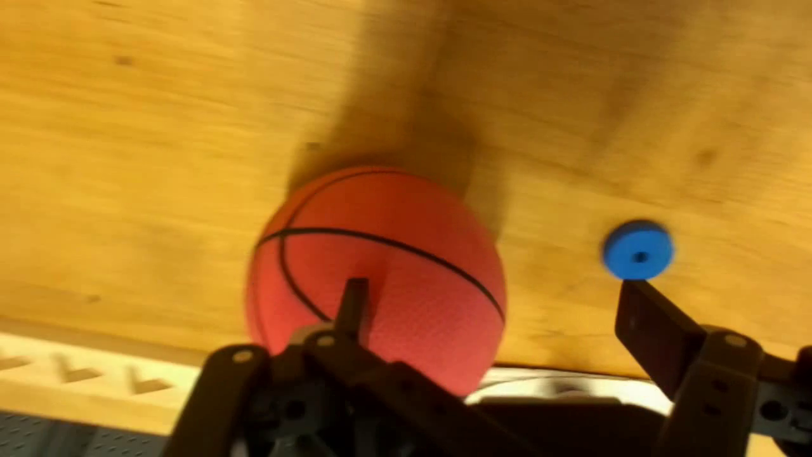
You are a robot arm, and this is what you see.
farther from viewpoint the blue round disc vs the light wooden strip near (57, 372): light wooden strip
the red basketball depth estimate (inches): 6.9
